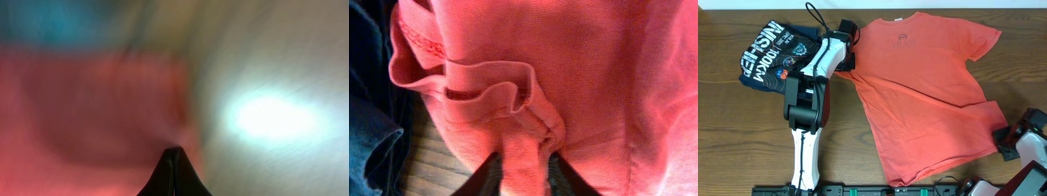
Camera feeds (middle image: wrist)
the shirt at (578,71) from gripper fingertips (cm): 5.5
